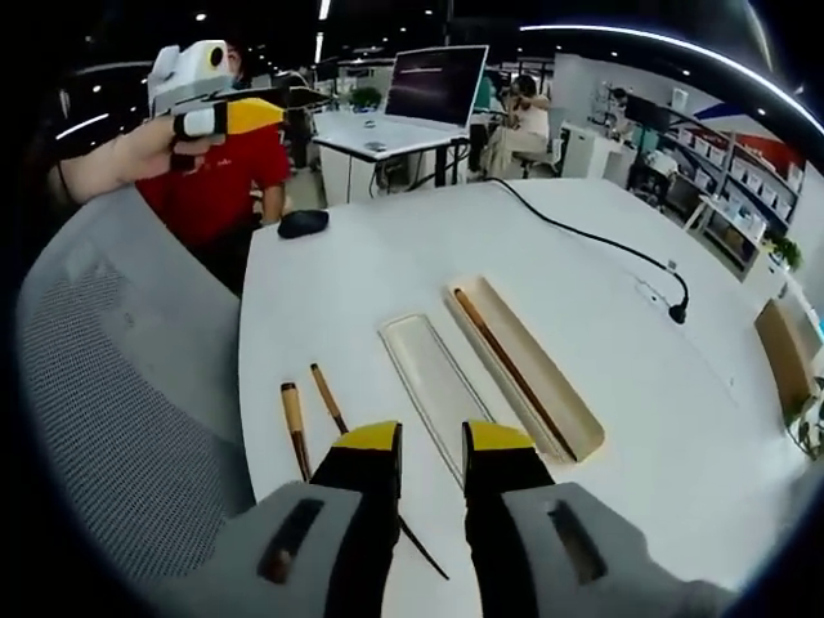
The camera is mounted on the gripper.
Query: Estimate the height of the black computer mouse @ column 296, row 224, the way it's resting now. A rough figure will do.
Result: about 3 centimeters
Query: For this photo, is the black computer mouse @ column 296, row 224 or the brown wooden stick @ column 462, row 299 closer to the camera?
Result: the brown wooden stick
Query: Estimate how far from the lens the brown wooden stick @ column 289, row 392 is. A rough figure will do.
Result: about 23 centimeters
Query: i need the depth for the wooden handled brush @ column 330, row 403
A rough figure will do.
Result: about 23 centimeters
